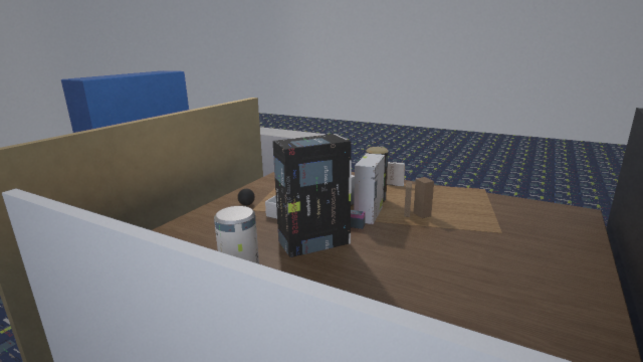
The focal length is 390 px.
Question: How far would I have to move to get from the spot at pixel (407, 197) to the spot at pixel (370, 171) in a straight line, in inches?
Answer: 4.7

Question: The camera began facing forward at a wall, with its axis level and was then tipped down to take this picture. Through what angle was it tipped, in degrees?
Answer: 20

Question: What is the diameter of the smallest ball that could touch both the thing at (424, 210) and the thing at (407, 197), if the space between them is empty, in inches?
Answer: 0.3

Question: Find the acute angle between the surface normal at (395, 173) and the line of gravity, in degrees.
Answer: 90

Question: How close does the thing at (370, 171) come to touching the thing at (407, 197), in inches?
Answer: 2.1

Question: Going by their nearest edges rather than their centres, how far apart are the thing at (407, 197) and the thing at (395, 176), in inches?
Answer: 6.3

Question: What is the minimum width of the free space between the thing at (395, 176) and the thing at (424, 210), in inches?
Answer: 6.7

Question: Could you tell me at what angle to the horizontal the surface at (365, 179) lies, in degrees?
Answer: 90

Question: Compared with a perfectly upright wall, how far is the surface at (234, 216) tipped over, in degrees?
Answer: 88

